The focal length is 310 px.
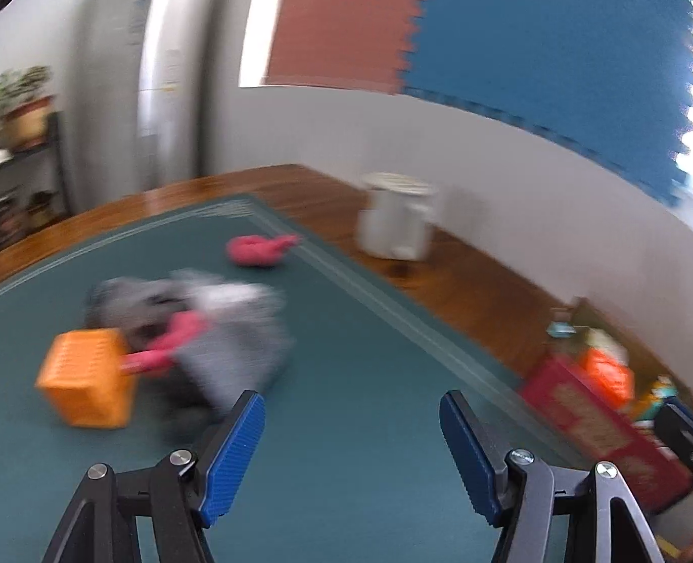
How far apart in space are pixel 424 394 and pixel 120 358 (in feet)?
0.802

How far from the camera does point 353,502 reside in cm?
15.3

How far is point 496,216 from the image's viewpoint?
0.456 meters

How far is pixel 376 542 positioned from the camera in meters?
0.131

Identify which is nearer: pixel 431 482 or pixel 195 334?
pixel 431 482

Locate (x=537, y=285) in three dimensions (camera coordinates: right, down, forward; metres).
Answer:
(0.306, 0.000, 0.429)

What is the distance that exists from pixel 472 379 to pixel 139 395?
285 mm

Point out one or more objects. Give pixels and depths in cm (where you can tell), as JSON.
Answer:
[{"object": "red-sided container", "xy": [594, 416], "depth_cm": 18.2}, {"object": "small pink toy", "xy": [256, 250], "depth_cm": 33.1}, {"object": "wooden table", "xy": [473, 285], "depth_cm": 39.9}, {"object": "orange block", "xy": [87, 379]}, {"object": "white mug", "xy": [398, 220], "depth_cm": 38.2}]

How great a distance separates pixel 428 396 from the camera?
23.1cm

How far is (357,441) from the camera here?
190 millimetres

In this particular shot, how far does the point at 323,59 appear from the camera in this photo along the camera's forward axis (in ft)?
2.131

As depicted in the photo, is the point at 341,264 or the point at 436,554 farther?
the point at 341,264

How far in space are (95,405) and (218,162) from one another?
4.209 feet

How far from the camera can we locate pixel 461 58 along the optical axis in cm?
42.4

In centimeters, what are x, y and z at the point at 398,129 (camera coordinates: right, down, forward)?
(9.8, -29.9, 54.6)

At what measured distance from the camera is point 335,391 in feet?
0.736

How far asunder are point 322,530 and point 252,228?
388 mm

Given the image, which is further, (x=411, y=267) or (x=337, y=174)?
(x=337, y=174)
